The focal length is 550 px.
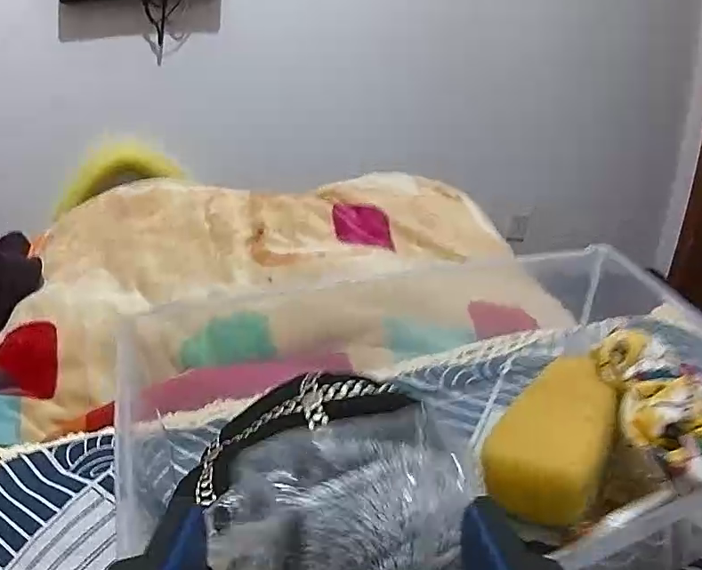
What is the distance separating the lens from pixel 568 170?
6.166 ft

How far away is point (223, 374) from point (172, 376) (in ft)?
0.080

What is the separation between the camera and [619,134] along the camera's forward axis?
1.889 meters

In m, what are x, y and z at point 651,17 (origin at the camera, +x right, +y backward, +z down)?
(1.145, -1.704, -1.082)

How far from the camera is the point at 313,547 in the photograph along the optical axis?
0.459ft

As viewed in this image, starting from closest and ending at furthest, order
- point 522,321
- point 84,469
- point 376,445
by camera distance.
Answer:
point 376,445 → point 84,469 → point 522,321

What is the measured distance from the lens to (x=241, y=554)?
14.1 cm

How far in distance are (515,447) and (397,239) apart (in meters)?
0.607

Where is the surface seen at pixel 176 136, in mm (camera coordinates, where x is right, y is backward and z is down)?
(-460, -1387, -411)

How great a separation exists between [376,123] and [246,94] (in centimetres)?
39.2

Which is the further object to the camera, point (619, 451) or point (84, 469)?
point (84, 469)

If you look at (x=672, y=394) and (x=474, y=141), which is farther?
(x=474, y=141)

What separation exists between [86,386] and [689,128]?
7.976 ft

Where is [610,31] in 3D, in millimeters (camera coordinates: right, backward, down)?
(930, -1680, -955)

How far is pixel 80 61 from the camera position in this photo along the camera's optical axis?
1203 mm

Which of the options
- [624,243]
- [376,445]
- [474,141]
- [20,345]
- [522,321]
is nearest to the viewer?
[376,445]

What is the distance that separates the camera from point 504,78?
163.6 cm

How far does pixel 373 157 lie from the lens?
63.64 inches

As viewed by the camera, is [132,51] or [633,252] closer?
[132,51]

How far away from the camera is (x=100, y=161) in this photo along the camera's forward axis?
52.54 inches

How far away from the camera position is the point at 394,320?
272 millimetres

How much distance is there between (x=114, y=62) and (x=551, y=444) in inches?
56.01

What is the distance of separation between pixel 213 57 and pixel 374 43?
1.463ft
